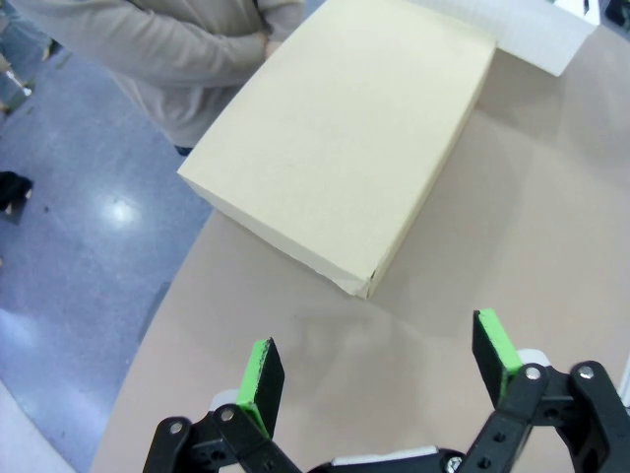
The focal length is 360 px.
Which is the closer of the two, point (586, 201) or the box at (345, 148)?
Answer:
box at (345, 148)
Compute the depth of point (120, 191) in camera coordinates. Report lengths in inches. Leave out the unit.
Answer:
61.3
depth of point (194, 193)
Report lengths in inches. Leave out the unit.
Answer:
58.9
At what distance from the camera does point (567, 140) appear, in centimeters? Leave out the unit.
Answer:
42.5
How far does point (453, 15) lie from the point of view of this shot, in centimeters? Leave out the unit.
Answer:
46.3
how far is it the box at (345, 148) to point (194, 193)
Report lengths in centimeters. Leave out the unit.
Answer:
130.8
